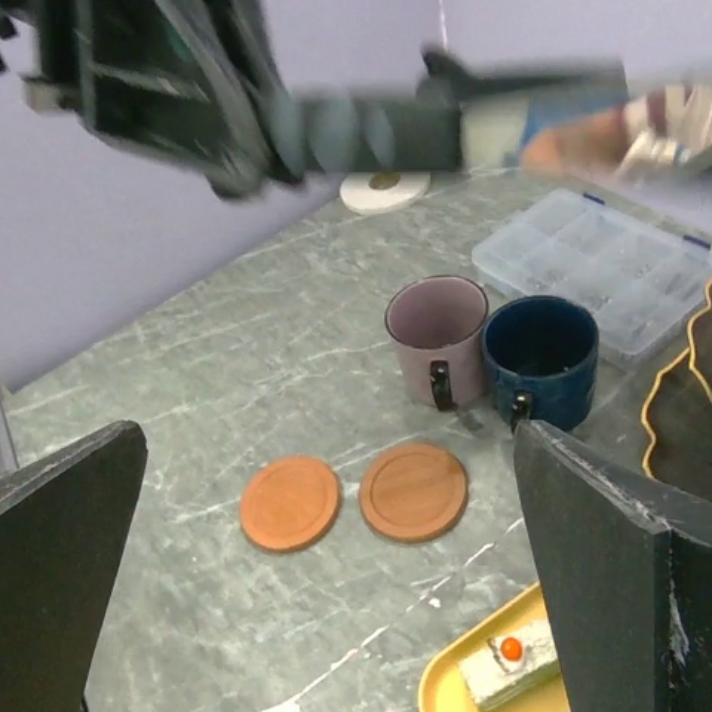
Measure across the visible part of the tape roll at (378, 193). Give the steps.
Physical span ≈ 11.5 cm
Edges: (340, 195), (426, 191)
Span in pixels = √((426 − 340)² + (195 − 191)²) = 86 px
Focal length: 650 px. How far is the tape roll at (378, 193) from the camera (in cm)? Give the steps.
Depth = focal length × physical span ÷ span in pixels = 650 × 11.5 ÷ 86 = 86.9 cm
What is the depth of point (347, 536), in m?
0.524
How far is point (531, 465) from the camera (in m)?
0.130
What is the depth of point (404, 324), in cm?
58.8
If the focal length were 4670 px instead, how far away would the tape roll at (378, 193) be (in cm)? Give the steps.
Depth = focal length × physical span ÷ span in pixels = 4670 × 11.5 ÷ 86 = 624.5 cm
